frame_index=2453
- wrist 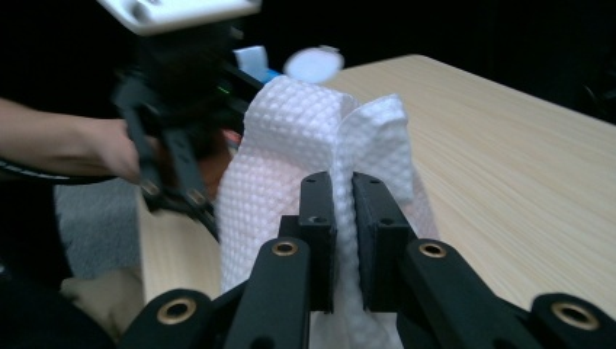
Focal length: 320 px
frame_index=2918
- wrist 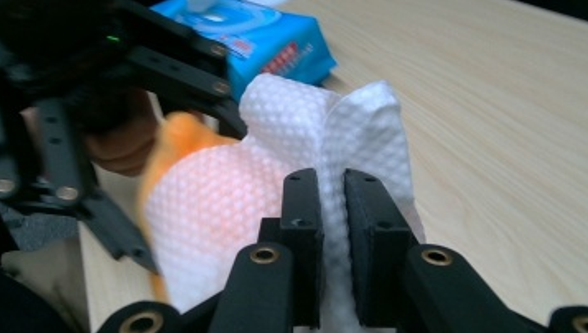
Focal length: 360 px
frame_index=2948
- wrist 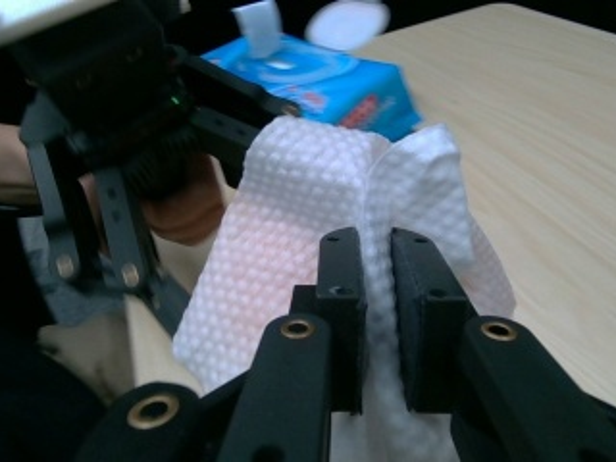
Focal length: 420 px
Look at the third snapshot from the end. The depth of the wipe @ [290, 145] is 12 cm.
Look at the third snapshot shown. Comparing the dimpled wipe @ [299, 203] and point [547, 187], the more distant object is point [547, 187].
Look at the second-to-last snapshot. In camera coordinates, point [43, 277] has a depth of 33 cm.
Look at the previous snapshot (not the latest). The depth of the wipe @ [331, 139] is 10 cm.
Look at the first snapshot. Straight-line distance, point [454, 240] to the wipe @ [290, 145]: 23 cm.
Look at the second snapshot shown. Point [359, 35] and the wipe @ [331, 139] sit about 41 cm from each other.
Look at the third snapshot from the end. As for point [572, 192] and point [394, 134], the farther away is point [572, 192].
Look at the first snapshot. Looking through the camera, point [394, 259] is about 7 cm away.
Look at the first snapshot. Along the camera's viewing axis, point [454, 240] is 28 cm out.
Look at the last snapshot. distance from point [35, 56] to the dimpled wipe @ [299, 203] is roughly 10 cm
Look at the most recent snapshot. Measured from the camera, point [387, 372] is 8 cm away.
